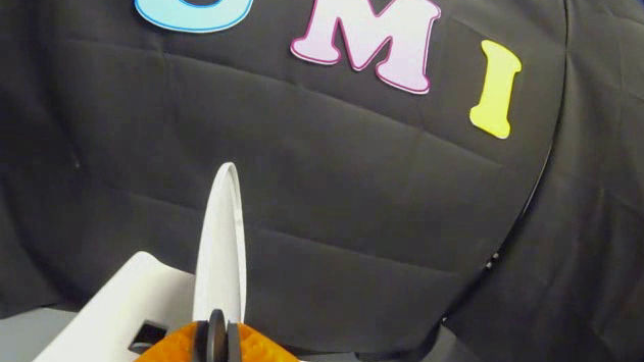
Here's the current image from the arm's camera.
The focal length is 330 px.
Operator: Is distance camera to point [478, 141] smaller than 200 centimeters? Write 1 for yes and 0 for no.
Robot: 1
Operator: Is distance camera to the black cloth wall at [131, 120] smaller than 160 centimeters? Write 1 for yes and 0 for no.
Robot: 1
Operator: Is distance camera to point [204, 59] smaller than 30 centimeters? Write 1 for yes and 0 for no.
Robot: 0
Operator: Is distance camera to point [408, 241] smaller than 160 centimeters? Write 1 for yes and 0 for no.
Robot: 1
